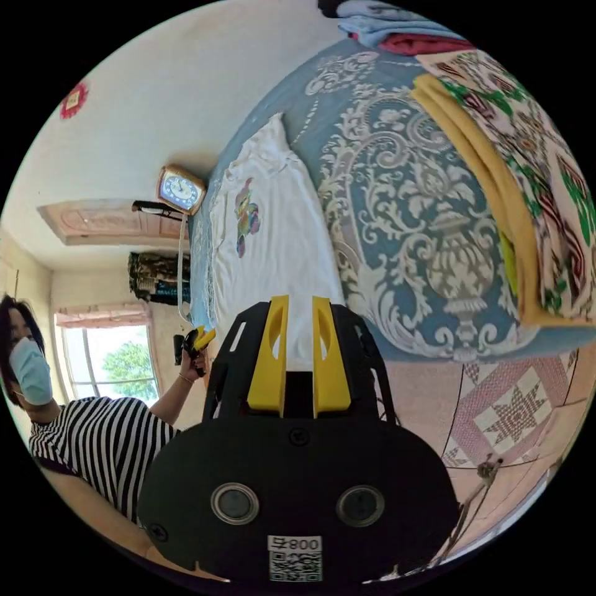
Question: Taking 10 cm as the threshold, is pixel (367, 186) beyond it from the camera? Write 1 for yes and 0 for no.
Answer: 1

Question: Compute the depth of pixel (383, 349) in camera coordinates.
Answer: Around 22.0 cm.

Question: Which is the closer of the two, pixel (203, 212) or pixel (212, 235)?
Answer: Pixel (212, 235).

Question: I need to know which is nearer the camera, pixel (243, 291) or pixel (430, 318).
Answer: Pixel (430, 318).

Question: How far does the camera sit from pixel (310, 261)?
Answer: Around 30.6 cm.

